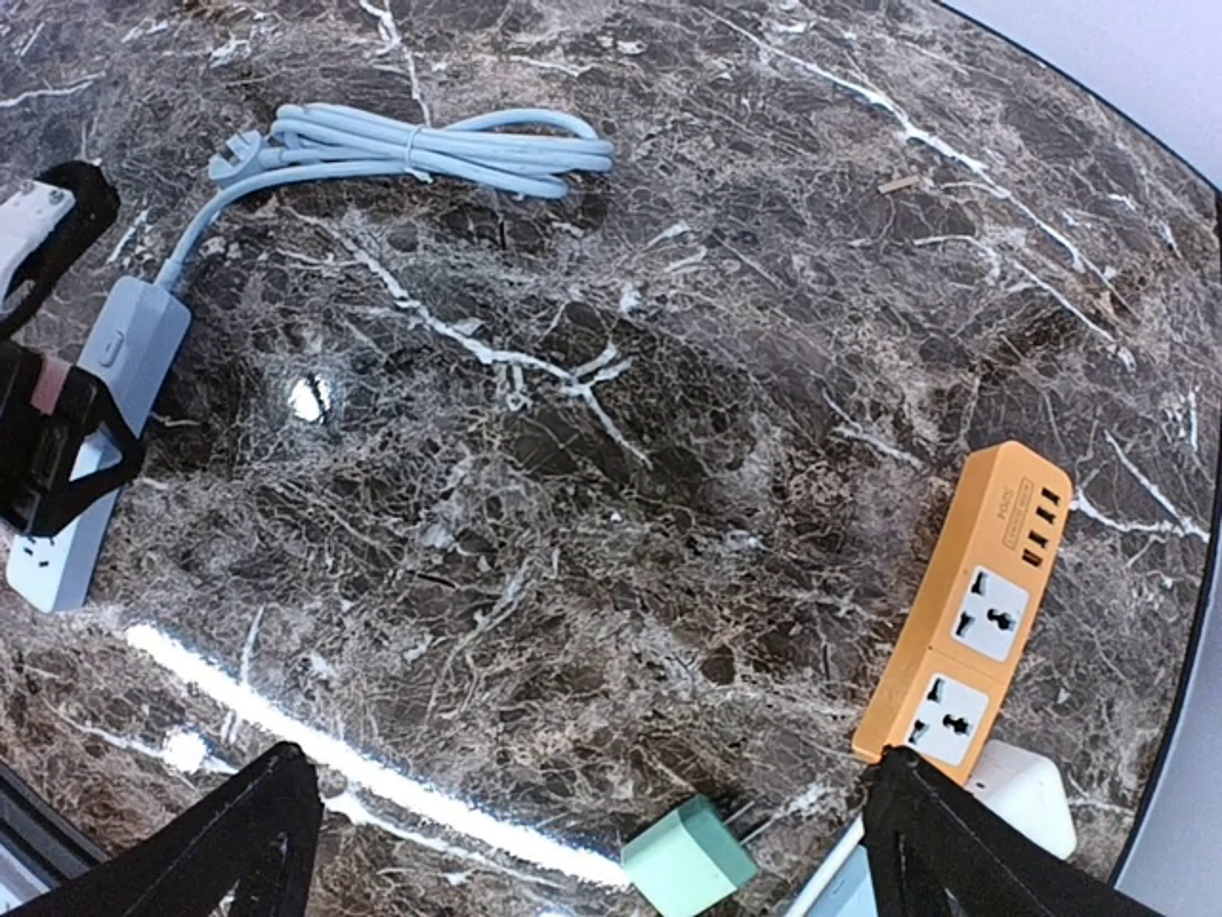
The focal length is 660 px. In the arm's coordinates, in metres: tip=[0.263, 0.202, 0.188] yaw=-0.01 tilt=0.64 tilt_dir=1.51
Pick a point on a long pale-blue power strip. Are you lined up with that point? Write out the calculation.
Long pale-blue power strip: at (316, 142)
Spot straight below the gripper: (582, 662)
Offset right in the picture: about -0.133 m
Offset up in the picture: about 0.244 m
Picture right, in the arm's axes = (cos(yaw), sin(yaw)) = (cos(-0.01), sin(-0.01)) = (1.000, -0.010)
Picture up, in the arm's axes = (-sin(yaw), cos(yaw)) = (0.010, 1.000)
Move = offset right * picture right + offset up * picture up = -0.133 * (1.000, -0.010) + 0.244 * (0.010, 1.000) = (-0.131, 0.245) m
Goal = tip + move = (0.263, 0.202) + (-0.131, 0.245) = (0.132, 0.447) m
Distance to move = sqrt((-0.131)^2 + 0.245^2) = 0.278 m
Lined up (within 0.02 m)? 0.278 >= 0.02, so no
